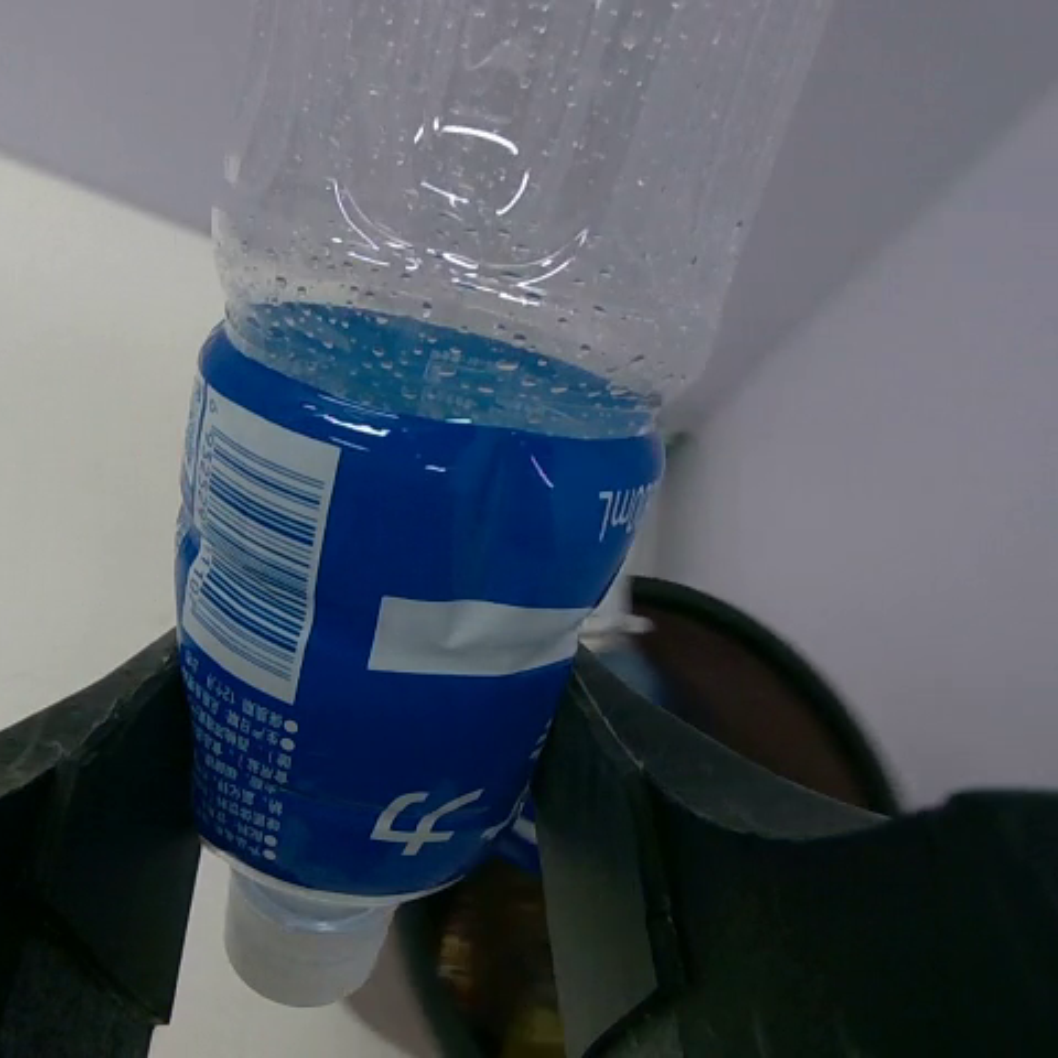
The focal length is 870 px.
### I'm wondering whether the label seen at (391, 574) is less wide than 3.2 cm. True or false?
false

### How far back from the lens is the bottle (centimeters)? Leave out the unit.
8.9

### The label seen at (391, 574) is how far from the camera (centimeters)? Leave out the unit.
9.2

